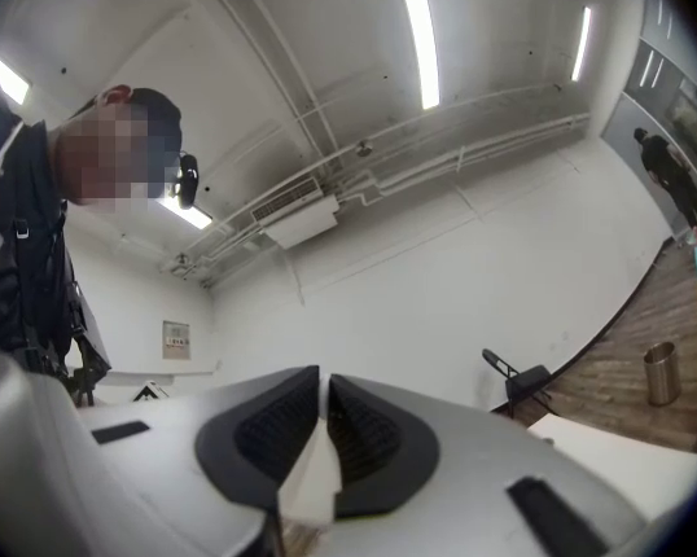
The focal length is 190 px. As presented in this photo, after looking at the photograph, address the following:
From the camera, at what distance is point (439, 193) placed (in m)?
2.634

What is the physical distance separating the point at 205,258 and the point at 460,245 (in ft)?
12.009

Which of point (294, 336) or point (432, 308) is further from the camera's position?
point (294, 336)

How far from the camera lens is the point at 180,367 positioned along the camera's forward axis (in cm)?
210.7

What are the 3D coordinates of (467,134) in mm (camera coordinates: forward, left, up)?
(2493, -1985, 2279)

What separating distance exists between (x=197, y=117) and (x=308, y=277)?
2436 millimetres

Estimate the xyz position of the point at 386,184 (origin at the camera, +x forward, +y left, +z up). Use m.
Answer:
(2.194, -0.477, 1.117)

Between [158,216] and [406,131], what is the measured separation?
12.389ft

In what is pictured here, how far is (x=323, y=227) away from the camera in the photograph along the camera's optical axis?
8.658 feet

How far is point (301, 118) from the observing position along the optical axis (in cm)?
155.9

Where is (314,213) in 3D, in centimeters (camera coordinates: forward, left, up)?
(233.3, 42.1, 82.3)

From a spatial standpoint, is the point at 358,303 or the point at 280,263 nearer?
the point at 358,303

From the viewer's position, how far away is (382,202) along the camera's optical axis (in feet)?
9.395

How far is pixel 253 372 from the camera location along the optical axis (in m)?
2.509

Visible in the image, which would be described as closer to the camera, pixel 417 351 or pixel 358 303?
pixel 417 351

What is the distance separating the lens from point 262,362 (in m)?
2.529

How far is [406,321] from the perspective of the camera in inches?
87.87

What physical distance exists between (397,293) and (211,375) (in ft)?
10.513

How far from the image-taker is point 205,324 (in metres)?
2.847

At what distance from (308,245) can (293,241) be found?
33.5cm

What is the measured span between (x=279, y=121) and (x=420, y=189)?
2158 mm
